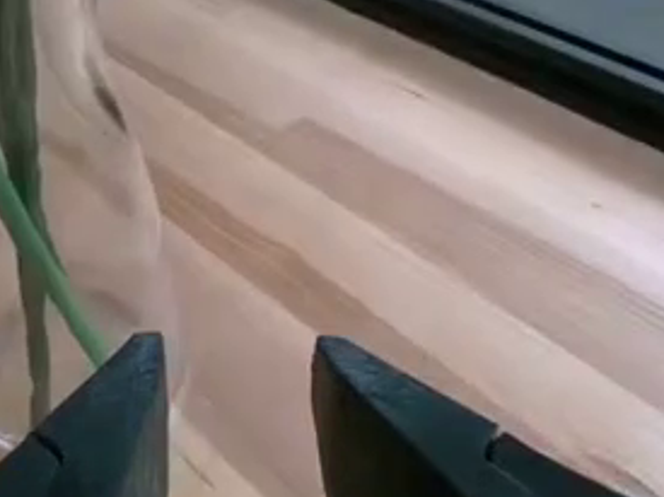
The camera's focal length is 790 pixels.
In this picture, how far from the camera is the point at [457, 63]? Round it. 0.32 m
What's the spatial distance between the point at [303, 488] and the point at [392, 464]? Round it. 0.11 m
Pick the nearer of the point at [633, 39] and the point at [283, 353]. The point at [283, 353]
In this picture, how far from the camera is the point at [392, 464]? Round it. 0.08 m
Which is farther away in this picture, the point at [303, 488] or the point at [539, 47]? The point at [539, 47]
